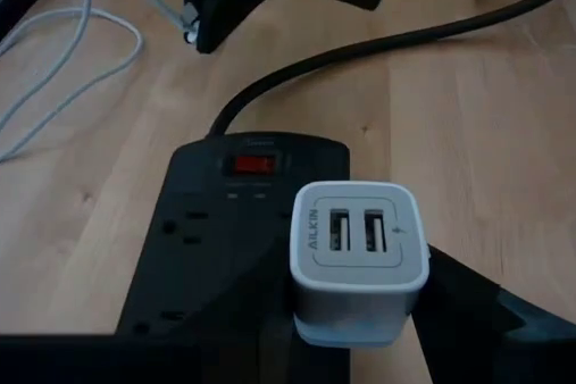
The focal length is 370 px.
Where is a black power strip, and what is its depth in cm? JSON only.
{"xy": [219, 211], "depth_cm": 17.2}
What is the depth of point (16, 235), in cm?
21.2
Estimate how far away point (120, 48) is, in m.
0.305
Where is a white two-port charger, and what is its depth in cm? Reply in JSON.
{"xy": [358, 251], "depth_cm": 8.4}
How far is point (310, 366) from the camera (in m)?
0.127
